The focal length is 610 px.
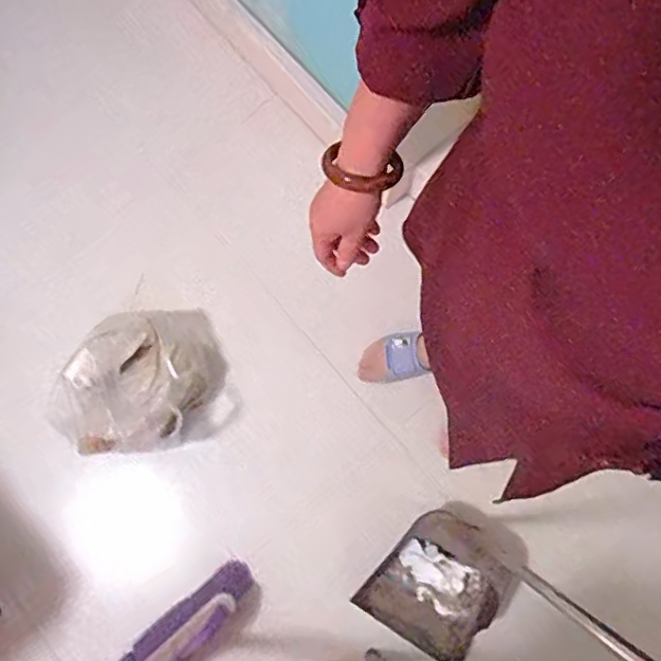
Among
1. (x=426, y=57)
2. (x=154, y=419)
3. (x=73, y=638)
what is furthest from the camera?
(x=73, y=638)

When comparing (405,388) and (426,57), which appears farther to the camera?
(405,388)

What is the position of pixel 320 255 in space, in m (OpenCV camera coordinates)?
(-0.010, -0.076, 0.611)

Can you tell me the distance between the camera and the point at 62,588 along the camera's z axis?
1.351 metres

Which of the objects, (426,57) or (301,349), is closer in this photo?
(426,57)

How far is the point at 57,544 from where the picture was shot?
1364 millimetres

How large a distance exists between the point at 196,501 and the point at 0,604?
450 millimetres

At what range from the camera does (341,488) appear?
4.337 ft

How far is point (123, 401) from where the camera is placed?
1.178 meters

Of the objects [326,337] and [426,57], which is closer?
[426,57]

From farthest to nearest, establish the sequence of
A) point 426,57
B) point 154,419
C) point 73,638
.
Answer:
point 73,638 > point 154,419 > point 426,57

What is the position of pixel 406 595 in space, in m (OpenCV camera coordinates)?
(0.151, 0.525, 1.208)

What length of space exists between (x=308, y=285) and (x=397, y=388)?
1.018 feet

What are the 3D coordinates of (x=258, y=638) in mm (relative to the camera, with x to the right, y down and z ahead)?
(-144, 618, 1231)

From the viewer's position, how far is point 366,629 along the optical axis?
125.2 centimetres

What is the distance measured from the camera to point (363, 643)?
1.245 m

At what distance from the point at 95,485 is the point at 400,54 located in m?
1.299

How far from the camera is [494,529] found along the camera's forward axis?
1209 mm

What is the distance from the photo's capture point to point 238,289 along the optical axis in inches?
54.82

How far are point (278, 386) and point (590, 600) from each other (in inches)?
31.89

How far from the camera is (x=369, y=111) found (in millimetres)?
469

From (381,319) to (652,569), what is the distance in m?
0.792

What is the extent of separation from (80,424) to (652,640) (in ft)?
4.085
